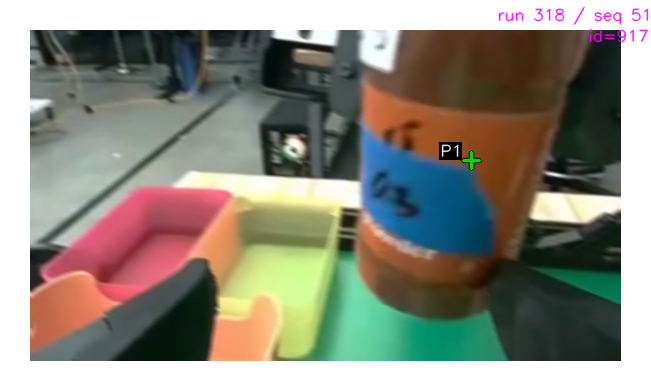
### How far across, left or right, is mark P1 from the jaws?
0.9 inches right

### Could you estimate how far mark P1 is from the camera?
3.5 inches

